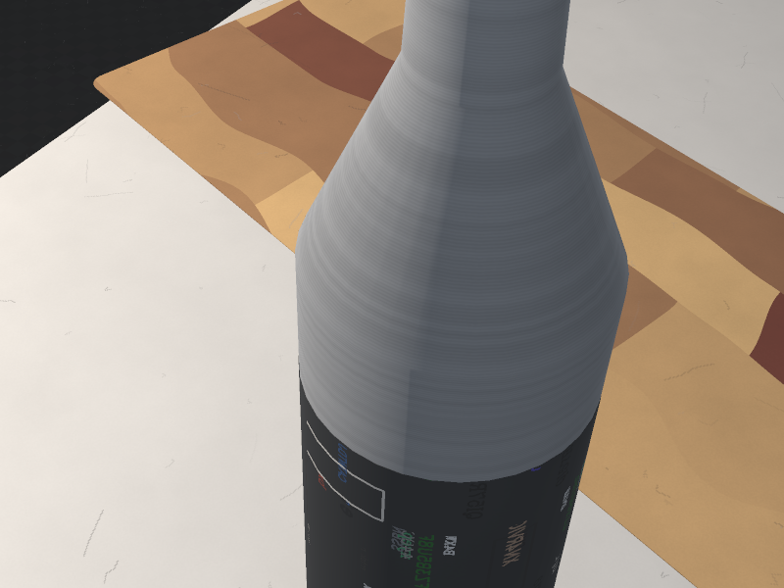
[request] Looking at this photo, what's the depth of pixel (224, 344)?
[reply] Depth: 49.2 centimeters.
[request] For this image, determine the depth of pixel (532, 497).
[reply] 27.4 centimeters from the camera.
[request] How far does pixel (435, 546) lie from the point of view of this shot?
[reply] It's roughly 27.9 centimeters from the lens.
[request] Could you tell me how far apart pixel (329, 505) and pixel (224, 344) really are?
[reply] 21.1 centimeters
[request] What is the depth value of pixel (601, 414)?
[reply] 47.1 centimeters, roughly.
